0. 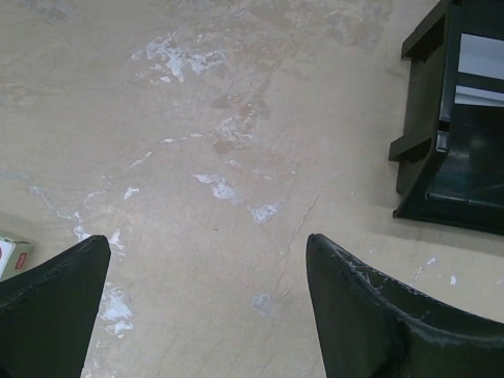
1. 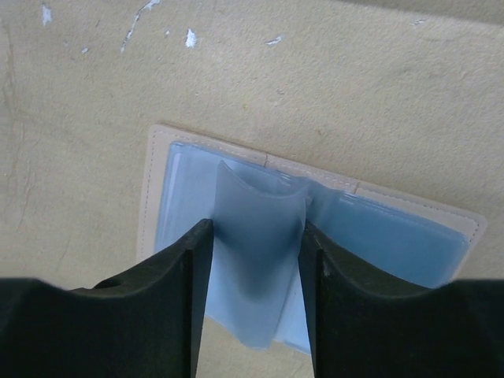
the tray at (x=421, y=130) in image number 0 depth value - 11 in.
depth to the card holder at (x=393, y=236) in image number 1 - 6 in.
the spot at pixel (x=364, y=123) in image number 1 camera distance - 5 in.
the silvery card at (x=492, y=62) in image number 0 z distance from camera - 13 in.
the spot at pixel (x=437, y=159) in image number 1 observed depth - 5 in.
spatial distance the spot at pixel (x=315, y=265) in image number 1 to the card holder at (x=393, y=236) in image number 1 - 2 in.
